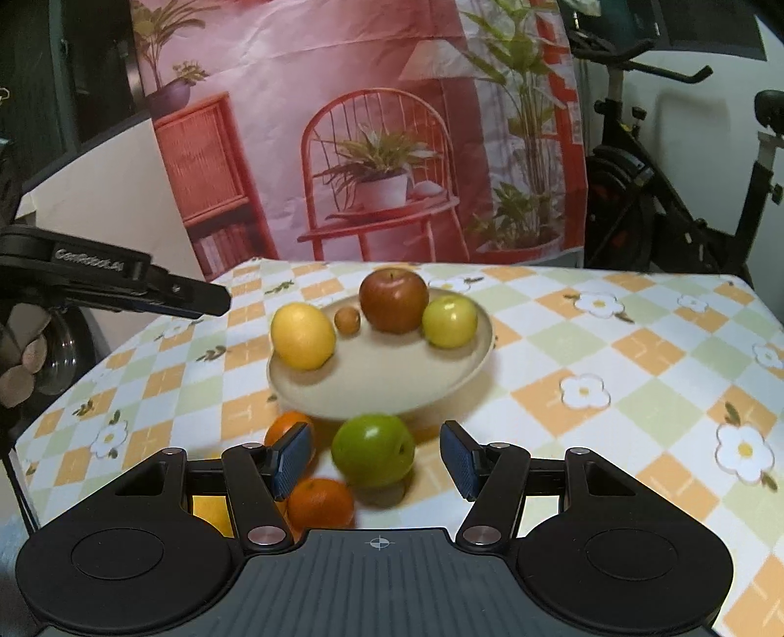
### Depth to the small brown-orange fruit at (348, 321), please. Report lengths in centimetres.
Approx. 35.6 cm.

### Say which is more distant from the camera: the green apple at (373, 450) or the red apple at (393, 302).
The red apple.

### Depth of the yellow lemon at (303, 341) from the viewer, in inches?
Approx. 11.9 in.

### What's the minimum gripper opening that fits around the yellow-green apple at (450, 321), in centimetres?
Approx. 4.8 cm.

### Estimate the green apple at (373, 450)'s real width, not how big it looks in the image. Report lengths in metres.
Approx. 0.046 m.

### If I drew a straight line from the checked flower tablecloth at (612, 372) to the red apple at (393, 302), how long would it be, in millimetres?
Approx. 196 mm.

